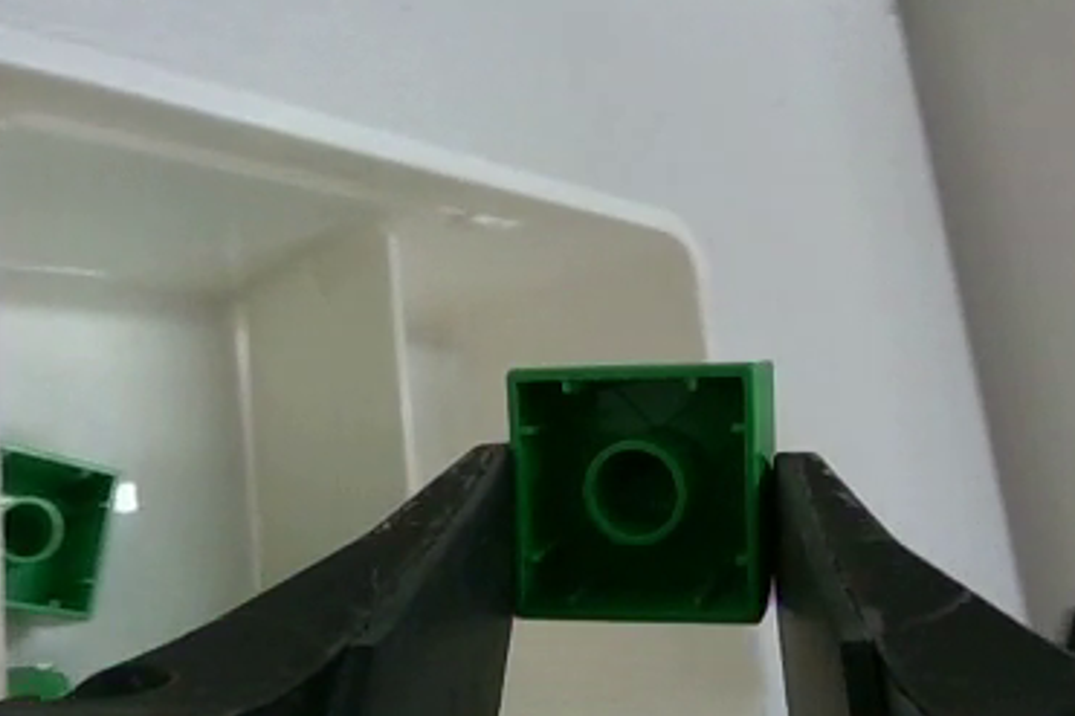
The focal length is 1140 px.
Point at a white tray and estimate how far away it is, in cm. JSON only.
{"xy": [560, 221], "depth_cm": 28.7}
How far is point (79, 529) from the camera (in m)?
0.23
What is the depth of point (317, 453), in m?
0.27
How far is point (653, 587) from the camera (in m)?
0.14
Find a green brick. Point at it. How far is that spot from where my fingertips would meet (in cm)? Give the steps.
Where the fingertips would meet: at (663, 476), depth ≈ 14.9 cm
Green brick: at (644, 500), depth ≈ 14.2 cm
Ahead = object depth - fingertip depth = 14.2 - 14.9 = -0.7 cm
Right of the fingertips ≈ -0.2 cm
Down from the fingertips ≈ 0.2 cm
Straight-line distance = √(ahead² + right² + down²) = √((-0.7)² + (-0.2)² + 0.2²) = 0.8 cm
